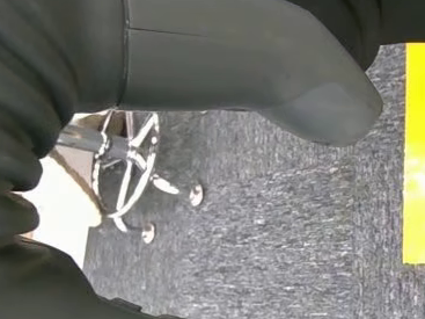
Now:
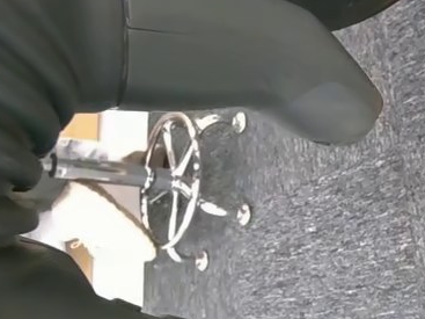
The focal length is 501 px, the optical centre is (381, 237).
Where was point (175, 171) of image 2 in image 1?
[132, 141]
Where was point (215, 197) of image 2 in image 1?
[170, 173]
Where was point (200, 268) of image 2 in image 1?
[146, 240]
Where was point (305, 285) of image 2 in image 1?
[246, 275]
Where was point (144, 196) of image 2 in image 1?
[97, 161]
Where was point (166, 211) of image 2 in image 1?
[118, 178]
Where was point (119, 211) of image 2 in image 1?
[69, 174]
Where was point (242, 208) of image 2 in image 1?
[195, 188]
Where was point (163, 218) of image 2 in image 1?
[114, 183]
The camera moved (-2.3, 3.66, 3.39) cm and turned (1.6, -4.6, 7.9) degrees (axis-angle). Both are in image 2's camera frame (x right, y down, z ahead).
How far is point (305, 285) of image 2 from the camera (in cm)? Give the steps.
Same point in image 1: (246, 275)
Lens distortion: small
Without the rotation = (246, 275) rotated by (-1.6, 4.6, -7.9) degrees = (295, 303)
Shift in y = 303 - 285 = 18 px
Pixels from centre = 303 - 237 = 66 px
Depth = (focal length × move down - pixels from centre × move ahead) / shift = (501 × 3.66 - 66 × 3.39) / 18 = (1833.66 - 223.74) / 18 = 1609.92 / 18 = 89.4 cm
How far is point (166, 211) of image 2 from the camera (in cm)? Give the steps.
Same point in image 1: (118, 178)
Lens distortion: small
Without the rotation = (118, 178) rotated by (-1.6, 4.6, -7.9) degrees = (163, 227)
Shift in y = 227 - 211 = 16 px
Pixels from centre = 227 - 237 = -10 px
Depth = (focal length × move down - pixels from centre × move ahead) / shift = (501 × 3.66 - (-10) × 3.39) / 16 = (1833.66 - (-33.9)) / 16 = 1867.56 / 16 = 116.7 cm
